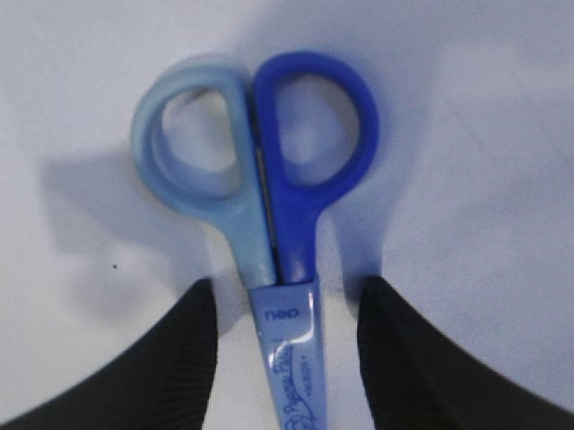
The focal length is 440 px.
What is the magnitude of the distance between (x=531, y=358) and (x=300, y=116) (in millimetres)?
103

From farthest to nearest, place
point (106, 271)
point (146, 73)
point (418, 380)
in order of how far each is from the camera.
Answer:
point (106, 271), point (146, 73), point (418, 380)

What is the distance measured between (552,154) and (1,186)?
0.132 meters

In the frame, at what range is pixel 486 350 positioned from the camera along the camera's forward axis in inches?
5.19

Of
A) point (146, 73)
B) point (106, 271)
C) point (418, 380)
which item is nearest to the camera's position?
point (418, 380)

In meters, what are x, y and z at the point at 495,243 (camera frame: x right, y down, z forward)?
(0.054, 0.012, 0.116)

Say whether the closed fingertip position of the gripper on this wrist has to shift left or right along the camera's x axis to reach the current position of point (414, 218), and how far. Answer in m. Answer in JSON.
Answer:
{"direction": "right", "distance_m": 0.033}

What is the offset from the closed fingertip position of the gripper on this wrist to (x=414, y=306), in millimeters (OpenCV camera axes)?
(36, 5, 3)

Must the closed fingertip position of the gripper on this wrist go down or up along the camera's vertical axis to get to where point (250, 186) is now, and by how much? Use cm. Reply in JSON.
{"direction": "up", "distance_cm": 2.8}

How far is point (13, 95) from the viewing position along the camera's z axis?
9.8cm

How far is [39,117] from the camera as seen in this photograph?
0.100 m

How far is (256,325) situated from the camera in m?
0.118

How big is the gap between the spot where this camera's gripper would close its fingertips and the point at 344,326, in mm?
22

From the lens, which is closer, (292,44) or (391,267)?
(292,44)

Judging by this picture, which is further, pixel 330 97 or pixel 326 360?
pixel 326 360

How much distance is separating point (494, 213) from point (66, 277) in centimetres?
11.3

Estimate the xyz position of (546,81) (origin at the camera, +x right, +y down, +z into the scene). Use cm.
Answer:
(5.7, -2.6, 9.8)

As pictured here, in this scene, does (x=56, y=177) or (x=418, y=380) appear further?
(x=56, y=177)

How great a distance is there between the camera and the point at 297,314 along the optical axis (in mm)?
114

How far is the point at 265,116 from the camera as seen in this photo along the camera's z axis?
9.5 cm

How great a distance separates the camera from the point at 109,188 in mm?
107

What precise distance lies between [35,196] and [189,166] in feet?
0.128

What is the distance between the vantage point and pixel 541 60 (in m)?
0.096

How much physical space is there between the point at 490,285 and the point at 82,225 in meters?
0.109

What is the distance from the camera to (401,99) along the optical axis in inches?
3.91

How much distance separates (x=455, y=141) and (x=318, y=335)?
6.1 cm

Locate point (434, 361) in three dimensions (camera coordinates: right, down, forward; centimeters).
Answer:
(2.6, 2.9, 7.8)
